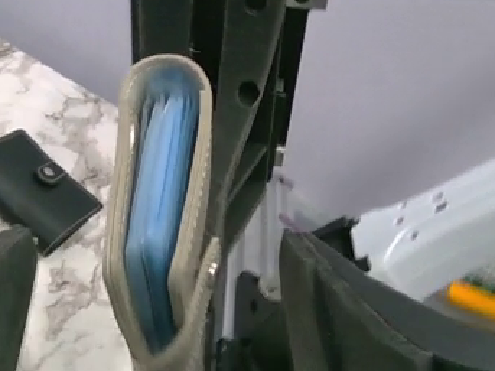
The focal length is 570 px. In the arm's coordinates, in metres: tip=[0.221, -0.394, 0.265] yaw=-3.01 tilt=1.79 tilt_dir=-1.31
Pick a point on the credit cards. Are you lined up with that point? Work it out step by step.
Credit cards: at (156, 198)
Going straight down, the gripper lands at: (155, 244)
Error right in the picture ~ -0.008 m
Error up in the picture ~ -0.002 m
Picture right, in the arm's axes = (cos(yaw), sin(yaw)) = (cos(-3.01), sin(-3.01)) = (-0.991, -0.131)
Picture up, in the arm's axes = (-sin(yaw), cos(yaw)) = (0.131, -0.991)
Move = error right * picture right + error up * picture up = -0.008 * (-0.991, -0.131) + (-0.002) * (0.131, -0.991) = (0.008, 0.003) m
New position = tip + move = (0.221, -0.394) + (0.008, 0.003) = (0.229, -0.391) m
Length of the move = sqrt(0.008**2 + 0.003**2) = 0.009 m
Lined up (within 0.02 m)? 0.009 < 0.02, so yes
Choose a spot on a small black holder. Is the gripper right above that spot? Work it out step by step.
Small black holder: at (29, 188)
Going straight down, the gripper lands at: (155, 244)
Error right in the picture ~ -0.012 m
Error up in the picture ~ 0.262 m
Picture right, in the arm's axes = (cos(yaw), sin(yaw)) = (cos(-3.01), sin(-3.01)) = (-0.991, -0.131)
Picture up, in the arm's axes = (-sin(yaw), cos(yaw)) = (0.131, -0.991)
Move = error right * picture right + error up * picture up = -0.012 * (-0.991, -0.131) + 0.262 * (0.131, -0.991) = (0.046, -0.258) m
New position = tip + move = (0.221, -0.394) + (0.046, -0.258) = (0.267, -0.652) m
Length of the move = sqrt(0.046**2 + (-0.258)**2) = 0.262 m
Lined up (within 0.02 m)? 0.262 >= 0.02, so no
